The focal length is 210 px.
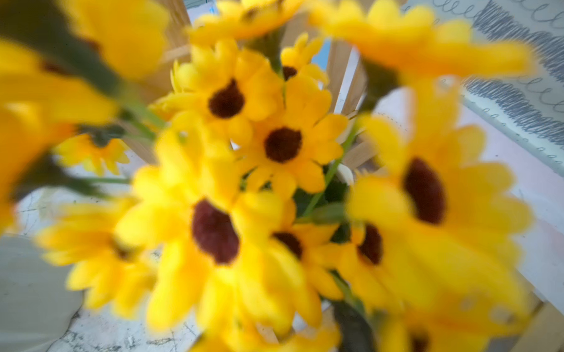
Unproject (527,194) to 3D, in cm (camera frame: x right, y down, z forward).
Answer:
(26.9, 1.9, 22.5)

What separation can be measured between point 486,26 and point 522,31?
0.04 meters

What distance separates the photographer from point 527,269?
0.627 feet

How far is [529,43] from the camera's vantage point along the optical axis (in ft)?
0.76

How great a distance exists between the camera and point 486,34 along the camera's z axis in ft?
0.85

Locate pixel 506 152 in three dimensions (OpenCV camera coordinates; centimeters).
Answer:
(27.1, -2.7, 24.9)

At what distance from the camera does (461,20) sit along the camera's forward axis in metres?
0.27

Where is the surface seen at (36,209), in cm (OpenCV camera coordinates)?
(-25.2, 3.2, 21.9)

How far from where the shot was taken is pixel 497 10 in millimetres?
241

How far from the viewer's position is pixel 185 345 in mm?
167

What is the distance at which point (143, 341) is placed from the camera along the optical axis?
16.9cm

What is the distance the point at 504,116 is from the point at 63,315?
0.53 metres

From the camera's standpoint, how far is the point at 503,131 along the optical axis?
0.901 ft

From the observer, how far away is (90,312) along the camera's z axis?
17.8 centimetres
